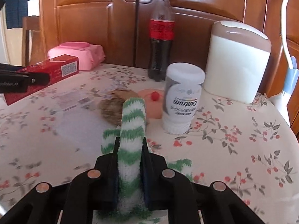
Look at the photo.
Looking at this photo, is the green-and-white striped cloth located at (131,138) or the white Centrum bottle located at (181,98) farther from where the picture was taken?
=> white Centrum bottle
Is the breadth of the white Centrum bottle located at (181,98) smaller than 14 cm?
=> yep
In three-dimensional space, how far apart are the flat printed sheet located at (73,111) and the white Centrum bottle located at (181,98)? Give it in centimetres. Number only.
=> 20.8
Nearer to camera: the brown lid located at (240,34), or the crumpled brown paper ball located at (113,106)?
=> crumpled brown paper ball
